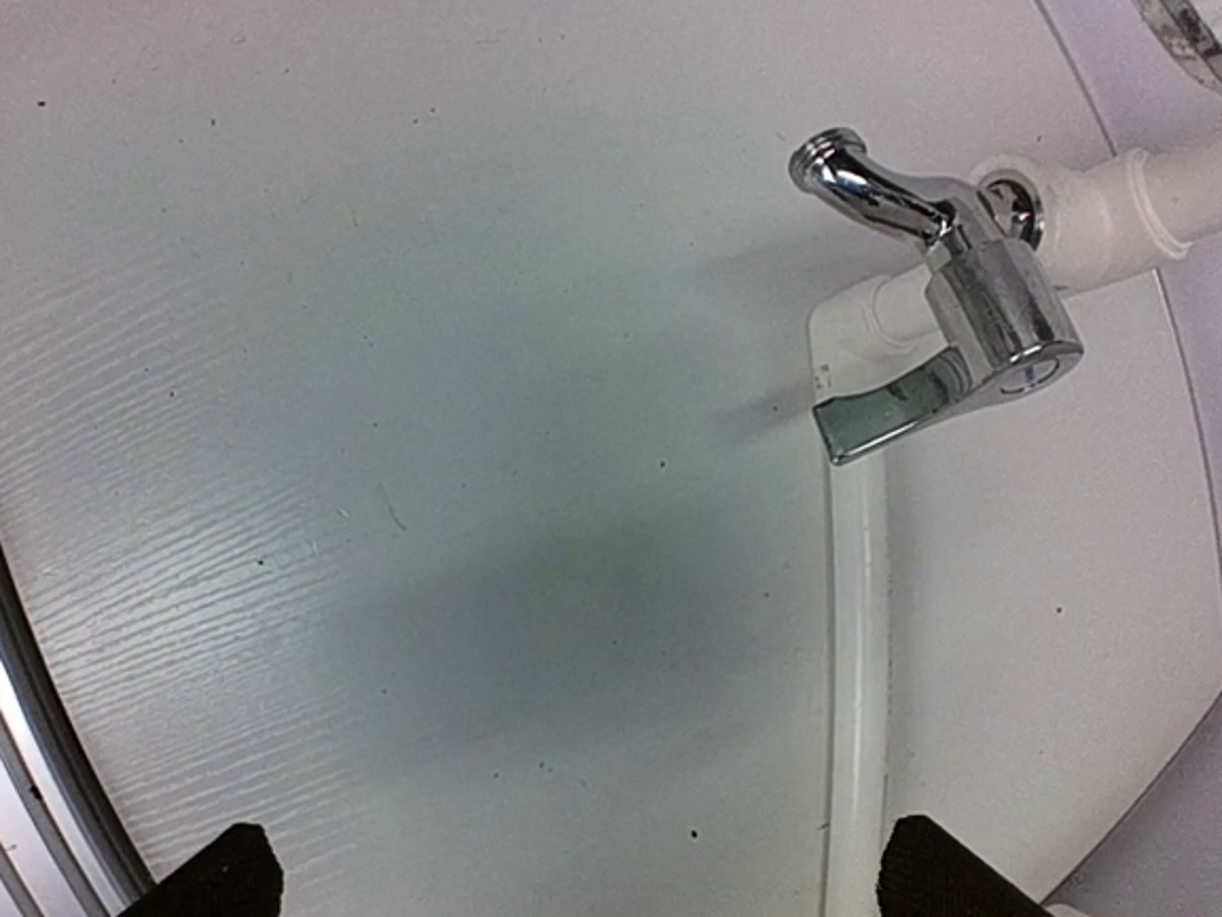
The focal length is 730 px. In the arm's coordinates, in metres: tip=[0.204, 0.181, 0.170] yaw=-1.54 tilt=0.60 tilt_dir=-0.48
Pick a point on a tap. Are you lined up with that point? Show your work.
Tap: at (1000, 312)
Where the gripper would land, going straight down: (438, 664)
Offset right in the picture: about 0.094 m
Offset up in the picture: about 0.093 m
Picture right, in the arm's axes = (cos(yaw), sin(yaw)) = (cos(-1.54), sin(-1.54)) = (0.031, -1.000)
Picture up, in the arm's axes = (-sin(yaw), cos(yaw)) = (1.000, 0.031)
Move = offset right * picture right + offset up * picture up = 0.094 * (0.031, -1.000) + 0.093 * (1.000, 0.031) = (0.096, -0.091) m
Goal = tip + move = (0.204, 0.181) + (0.096, -0.091) = (0.300, 0.090) m
Distance to move = sqrt(0.096^2 + (-0.091)^2) = 0.132 m
Lined up (within 0.02 m)? 0.132 >= 0.02, so no
